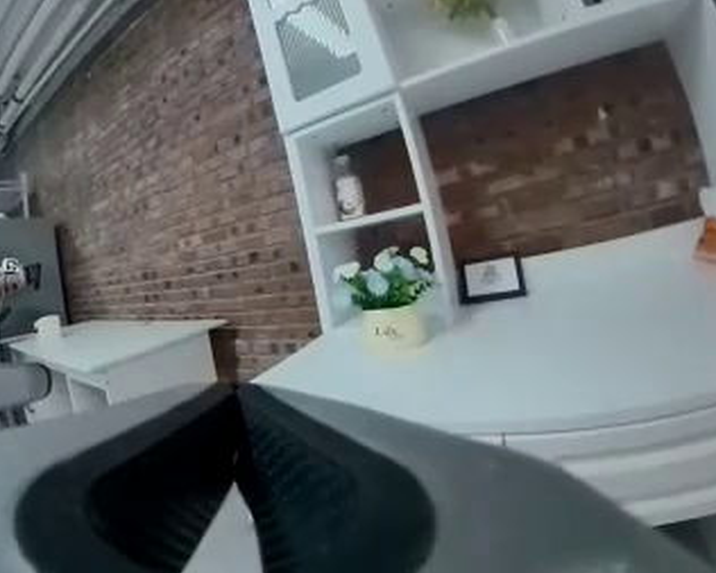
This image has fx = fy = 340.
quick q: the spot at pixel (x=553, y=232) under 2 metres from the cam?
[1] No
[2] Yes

2

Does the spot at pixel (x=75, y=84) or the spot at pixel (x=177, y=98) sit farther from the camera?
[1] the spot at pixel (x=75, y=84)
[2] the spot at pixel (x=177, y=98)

1

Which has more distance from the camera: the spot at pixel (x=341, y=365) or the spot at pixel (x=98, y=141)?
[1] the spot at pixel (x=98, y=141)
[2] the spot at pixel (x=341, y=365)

1

